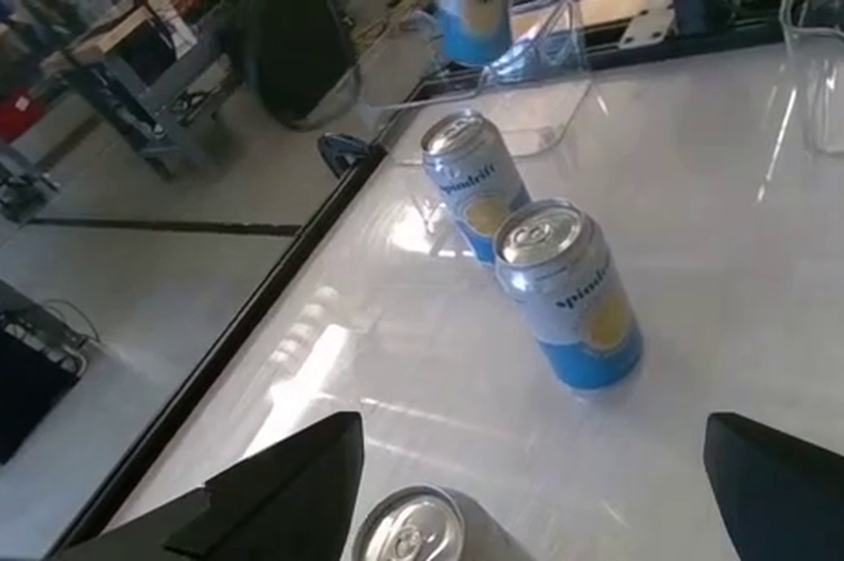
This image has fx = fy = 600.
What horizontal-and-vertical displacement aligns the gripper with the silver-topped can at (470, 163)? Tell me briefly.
Roughly 2.6 centimeters left and 2.5 centimeters up.
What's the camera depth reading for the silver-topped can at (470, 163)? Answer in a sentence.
The depth is 45.0 centimeters.
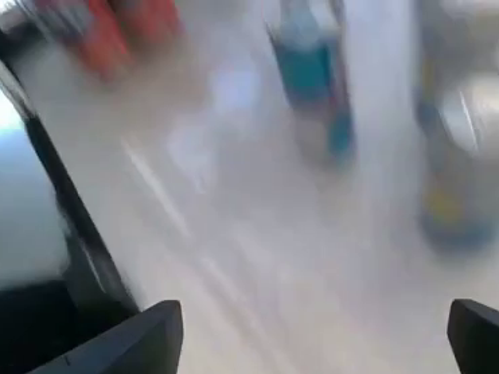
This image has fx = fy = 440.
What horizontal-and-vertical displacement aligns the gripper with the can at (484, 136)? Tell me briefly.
Roughly 10.0 centimeters right and 2.8 centimeters up.
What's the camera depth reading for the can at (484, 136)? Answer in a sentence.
The depth is 23.3 centimeters.
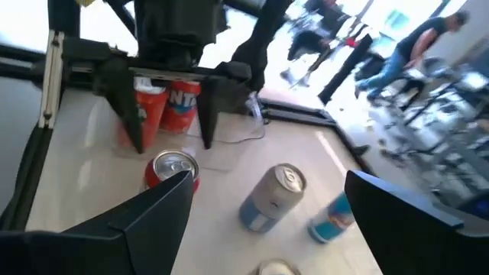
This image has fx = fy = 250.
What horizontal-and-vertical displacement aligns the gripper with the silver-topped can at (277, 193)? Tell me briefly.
Roughly 2.9 centimeters right and 13.6 centimeters down.
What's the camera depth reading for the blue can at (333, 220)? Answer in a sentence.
The depth is 42.0 centimeters.
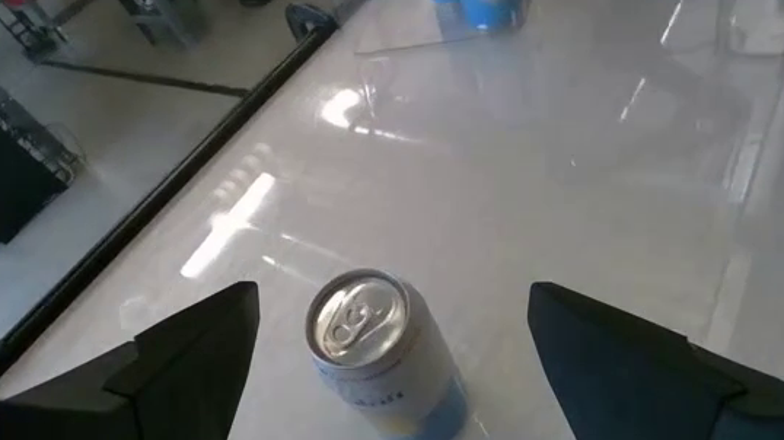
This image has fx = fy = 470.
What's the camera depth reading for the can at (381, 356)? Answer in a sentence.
The depth is 21.2 centimeters.
